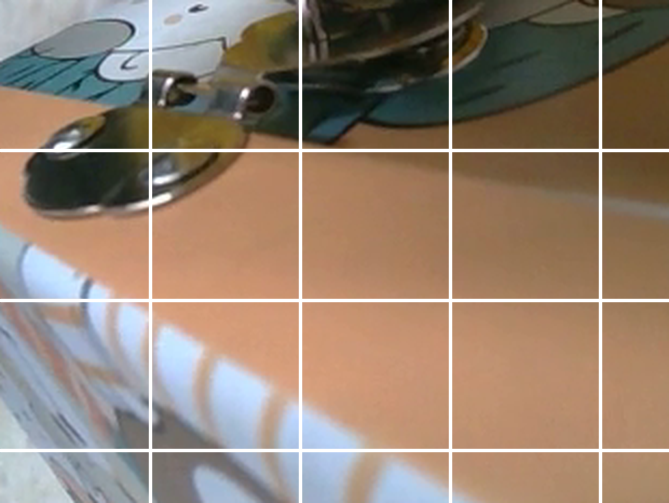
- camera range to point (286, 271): 5 centimetres
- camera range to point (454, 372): 4 centimetres
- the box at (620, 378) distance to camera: 4 centimetres
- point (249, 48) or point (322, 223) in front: point (322, 223)
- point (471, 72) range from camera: 6 centimetres
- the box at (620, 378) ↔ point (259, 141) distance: 3 centimetres
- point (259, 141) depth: 6 centimetres
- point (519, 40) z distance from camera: 6 centimetres
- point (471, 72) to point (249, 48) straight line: 3 centimetres
